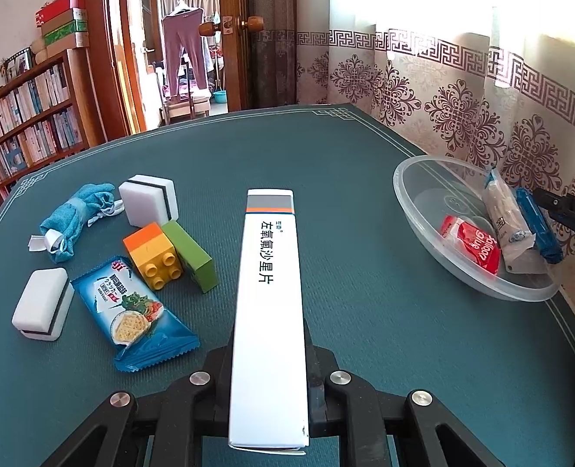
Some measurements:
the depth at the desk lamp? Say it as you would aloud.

no desk lamp in this image

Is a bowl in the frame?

yes

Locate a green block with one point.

x=193, y=256

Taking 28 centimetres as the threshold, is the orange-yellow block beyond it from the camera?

no

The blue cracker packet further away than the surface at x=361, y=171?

no

